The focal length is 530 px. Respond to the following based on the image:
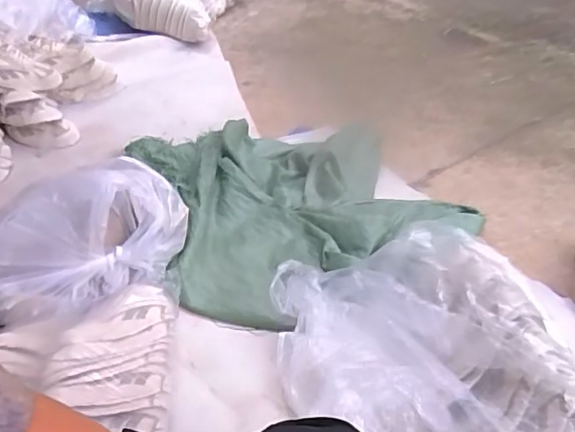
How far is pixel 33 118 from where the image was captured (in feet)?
4.53

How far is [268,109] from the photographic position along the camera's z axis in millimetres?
1542

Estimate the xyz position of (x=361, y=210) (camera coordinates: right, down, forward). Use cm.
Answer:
(15.3, -1.1, 110.3)

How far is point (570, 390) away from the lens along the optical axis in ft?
2.23

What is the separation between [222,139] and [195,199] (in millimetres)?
214

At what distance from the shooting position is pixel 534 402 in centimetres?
69.7

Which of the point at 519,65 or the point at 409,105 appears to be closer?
the point at 409,105

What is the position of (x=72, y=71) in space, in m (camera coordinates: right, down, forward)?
(-0.615, -0.412, 1.542)

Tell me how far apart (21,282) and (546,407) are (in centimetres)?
78.1

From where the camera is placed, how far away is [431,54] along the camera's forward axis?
1841 millimetres

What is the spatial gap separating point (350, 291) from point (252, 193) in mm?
393

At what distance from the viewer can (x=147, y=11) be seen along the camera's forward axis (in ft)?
5.94

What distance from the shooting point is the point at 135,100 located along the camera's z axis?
5.205 feet

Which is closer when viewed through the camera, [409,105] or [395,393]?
[395,393]

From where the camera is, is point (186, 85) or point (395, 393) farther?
point (186, 85)

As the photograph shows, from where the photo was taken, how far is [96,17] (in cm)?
204.5

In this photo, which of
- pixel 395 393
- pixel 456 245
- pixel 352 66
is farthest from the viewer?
pixel 352 66

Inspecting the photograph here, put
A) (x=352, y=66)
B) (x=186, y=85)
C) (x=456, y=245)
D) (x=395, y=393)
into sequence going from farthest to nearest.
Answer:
1. (x=352, y=66)
2. (x=186, y=85)
3. (x=456, y=245)
4. (x=395, y=393)

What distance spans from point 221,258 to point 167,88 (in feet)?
2.45

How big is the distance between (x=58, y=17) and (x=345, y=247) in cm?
136.0

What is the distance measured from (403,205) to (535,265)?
28.7 cm

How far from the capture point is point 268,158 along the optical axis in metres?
1.32

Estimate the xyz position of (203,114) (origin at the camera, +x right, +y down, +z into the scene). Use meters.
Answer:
(-0.236, -0.287, 1.515)
